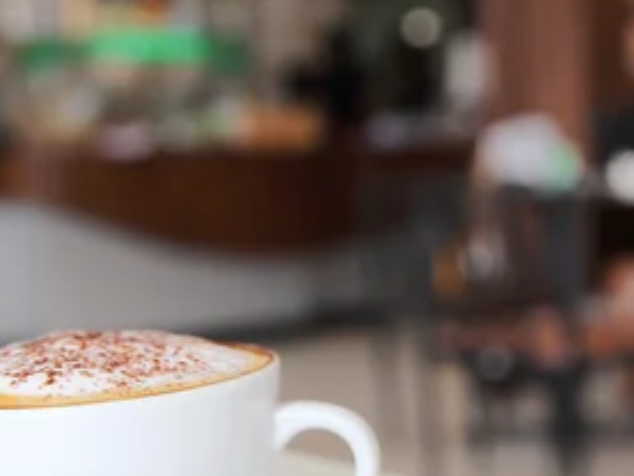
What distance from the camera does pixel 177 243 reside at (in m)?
6.05

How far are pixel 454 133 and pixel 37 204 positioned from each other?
244 centimetres

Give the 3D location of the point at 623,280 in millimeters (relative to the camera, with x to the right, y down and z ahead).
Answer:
(1106, 153, 4662)

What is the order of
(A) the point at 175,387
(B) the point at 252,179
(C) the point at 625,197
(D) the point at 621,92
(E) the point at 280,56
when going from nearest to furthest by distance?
(A) the point at 175,387
(C) the point at 625,197
(D) the point at 621,92
(B) the point at 252,179
(E) the point at 280,56

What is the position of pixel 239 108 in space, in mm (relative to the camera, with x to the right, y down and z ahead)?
(-375, -623, 6266)

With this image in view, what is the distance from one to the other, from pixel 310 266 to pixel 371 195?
1934mm

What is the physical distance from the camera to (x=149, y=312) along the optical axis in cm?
612

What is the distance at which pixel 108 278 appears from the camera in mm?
5979

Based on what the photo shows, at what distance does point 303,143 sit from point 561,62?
165 centimetres

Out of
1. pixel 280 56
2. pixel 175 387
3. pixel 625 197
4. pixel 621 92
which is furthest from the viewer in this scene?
pixel 280 56

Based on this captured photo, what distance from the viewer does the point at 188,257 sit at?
6228 millimetres

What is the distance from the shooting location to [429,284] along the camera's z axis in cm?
374

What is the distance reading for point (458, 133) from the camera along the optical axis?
23.1ft

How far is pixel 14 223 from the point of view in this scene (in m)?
5.76

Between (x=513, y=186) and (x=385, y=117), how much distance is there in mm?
5015

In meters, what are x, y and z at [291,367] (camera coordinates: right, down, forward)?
(-0.11, 0.56, 5.64)

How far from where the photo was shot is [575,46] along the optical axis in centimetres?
512

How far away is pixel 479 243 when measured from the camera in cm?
420

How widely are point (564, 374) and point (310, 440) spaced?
0.69 metres

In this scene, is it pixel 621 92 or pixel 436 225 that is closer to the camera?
pixel 436 225

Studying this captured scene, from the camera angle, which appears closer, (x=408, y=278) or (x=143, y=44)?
(x=408, y=278)

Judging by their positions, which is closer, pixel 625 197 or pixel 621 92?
pixel 625 197

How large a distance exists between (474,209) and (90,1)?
350cm
